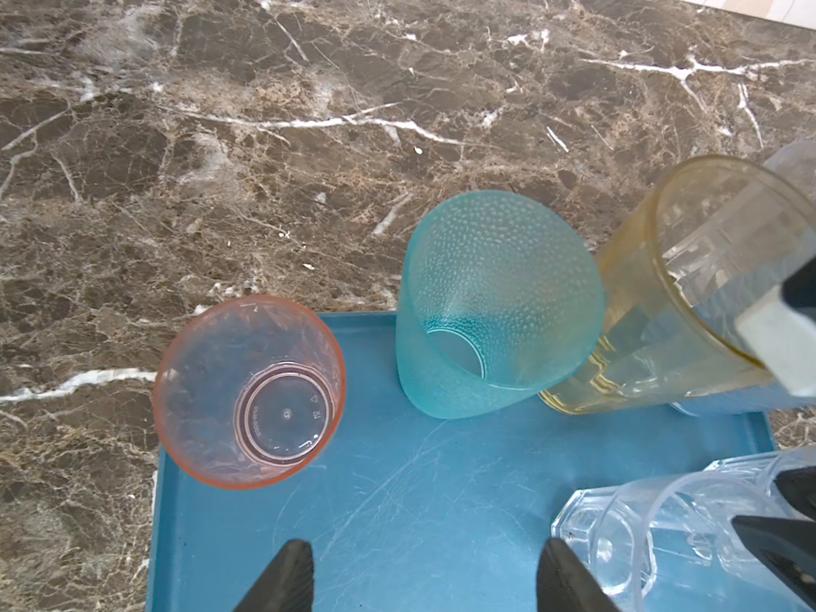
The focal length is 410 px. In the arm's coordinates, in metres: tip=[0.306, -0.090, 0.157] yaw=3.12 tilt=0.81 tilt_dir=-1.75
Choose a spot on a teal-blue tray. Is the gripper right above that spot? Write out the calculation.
Teal-blue tray: at (413, 486)
Where the gripper would land: (376, 521)
Offset right in the picture ≈ 0.021 m
Offset up in the picture ≈ 0.016 m
Picture right, in the arm's axes = (cos(yaw), sin(yaw)) = (cos(3.12), sin(3.12)) = (-1.000, 0.022)
Picture up, in the arm's axes = (-sin(yaw), cos(yaw)) = (-0.022, -1.000)
Move = offset right * picture right + offset up * picture up = 0.021 * (-1.000, 0.022) + 0.016 * (-0.022, -1.000) = (-0.021, -0.016) m
Target = tip + move = (0.306, -0.090) + (-0.021, -0.016) = (0.285, -0.106) m
Length of the move = sqrt((-0.021)^2 + (-0.016)^2) = 0.026 m
Lined up (within 0.02 m)? 0.026 >= 0.02, so no
